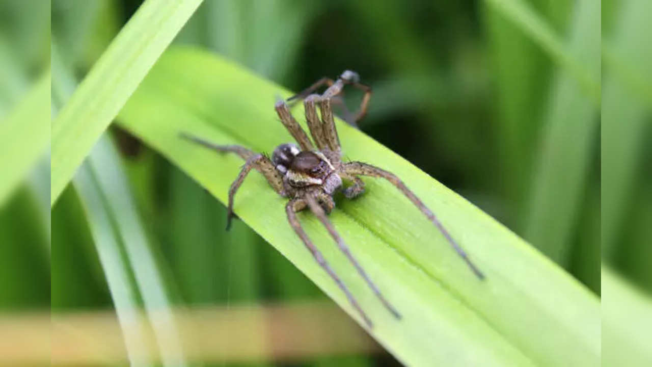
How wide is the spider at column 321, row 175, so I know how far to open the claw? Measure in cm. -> about 4.0cm
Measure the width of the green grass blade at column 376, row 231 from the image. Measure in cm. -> about 2.0cm
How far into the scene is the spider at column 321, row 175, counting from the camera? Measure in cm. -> about 15.2cm
